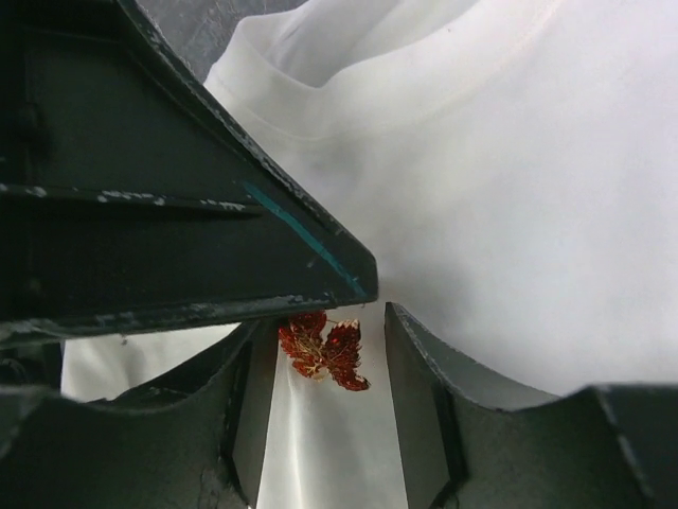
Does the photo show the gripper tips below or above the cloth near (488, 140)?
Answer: Below.
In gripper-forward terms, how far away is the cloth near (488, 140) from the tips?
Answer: About 48 mm.
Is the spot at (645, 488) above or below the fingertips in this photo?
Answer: Below.
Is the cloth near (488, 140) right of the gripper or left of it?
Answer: Right.
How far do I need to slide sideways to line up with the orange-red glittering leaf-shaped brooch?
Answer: 6 mm left.
